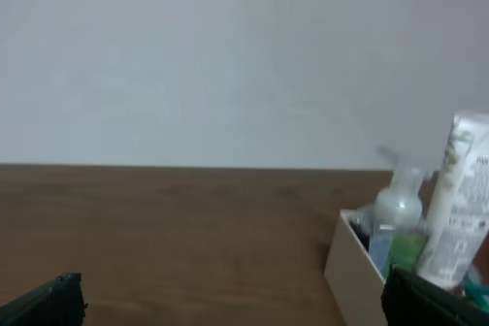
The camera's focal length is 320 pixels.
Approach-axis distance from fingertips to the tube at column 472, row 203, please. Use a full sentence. For the fingertips to be even with the tube at column 472, row 203, the arm must advance 18.7 centimeters.
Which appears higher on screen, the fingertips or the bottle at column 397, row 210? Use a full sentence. The bottle at column 397, row 210 is higher in the picture.
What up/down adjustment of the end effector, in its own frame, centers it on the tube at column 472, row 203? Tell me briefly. The gripper should go 8.4 centimeters down.
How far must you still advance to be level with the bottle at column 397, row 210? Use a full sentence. The along-axis distance from the fingertips to the bottle at column 397, row 210 works out to 18.6 centimeters.
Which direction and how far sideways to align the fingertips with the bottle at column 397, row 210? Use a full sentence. To line the gripper up with the bottle at column 397, row 210, it needs to move 16.3 centimeters right.
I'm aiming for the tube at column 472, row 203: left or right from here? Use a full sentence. The side of the gripper that the tube at column 472, row 203 is on is the right.
